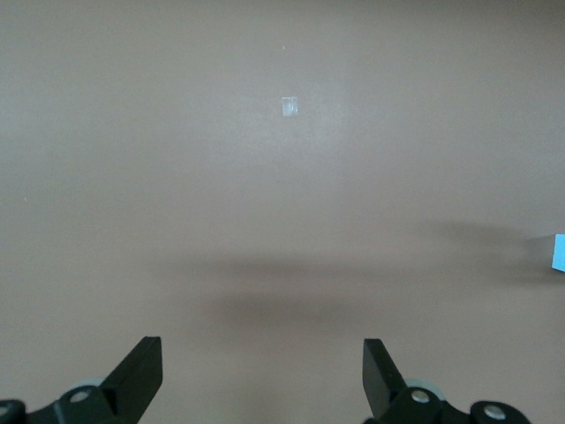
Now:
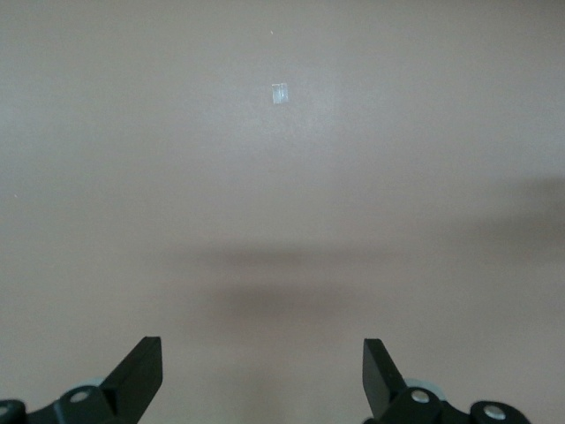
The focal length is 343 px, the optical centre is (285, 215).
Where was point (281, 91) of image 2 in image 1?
[291, 104]
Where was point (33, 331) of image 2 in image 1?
[35, 332]
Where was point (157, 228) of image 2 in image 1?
[164, 233]
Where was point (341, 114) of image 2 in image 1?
[348, 128]
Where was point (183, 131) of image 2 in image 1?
[193, 139]
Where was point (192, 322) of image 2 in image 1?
[194, 329]
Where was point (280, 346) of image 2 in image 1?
[280, 356]
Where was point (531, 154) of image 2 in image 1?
[533, 173]
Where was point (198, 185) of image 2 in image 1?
[206, 193]
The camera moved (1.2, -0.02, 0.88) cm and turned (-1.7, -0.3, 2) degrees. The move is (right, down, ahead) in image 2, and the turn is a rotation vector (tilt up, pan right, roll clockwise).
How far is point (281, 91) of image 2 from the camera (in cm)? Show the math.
Match in image 1: (291, 104)
Lens distortion: small
Corrected for the turn = (291, 104) rotated by (1.7, 0.3, -2) degrees = (289, 92)
Shift in x = 289 - 281 = 8 px, too small to triangulate
Depth: about 54.4 cm
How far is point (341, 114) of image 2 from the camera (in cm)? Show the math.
Match in image 1: (348, 128)
Lens distortion: small
Corrected for the turn = (348, 128) rotated by (1.7, 0.3, -2) degrees = (347, 115)
Shift in x = 347 - 341 = 6 px, too small to triangulate
Depth: about 54.8 cm
